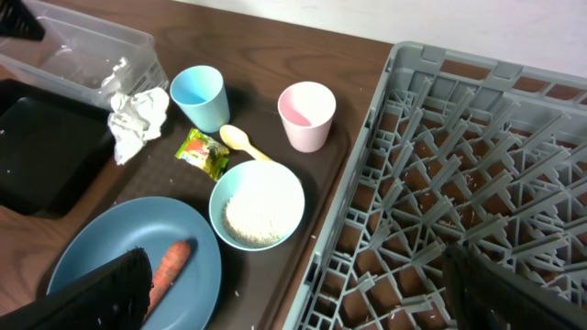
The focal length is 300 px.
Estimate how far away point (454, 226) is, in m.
0.375
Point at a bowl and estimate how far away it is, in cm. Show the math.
Pixel: (260, 181)
Opposite edges: (209, 205), (304, 205)
Apparent size = 304 − 209 = 95 px
Real size ≈ 12.1 cm
Distance from the camera = focal length × real size ÷ apparent size = 300 × 12.1 ÷ 95 = 38.2 cm
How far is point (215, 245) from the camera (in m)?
0.355
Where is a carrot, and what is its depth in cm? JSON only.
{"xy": [178, 252], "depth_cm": 37.0}
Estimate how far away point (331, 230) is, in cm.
30.8
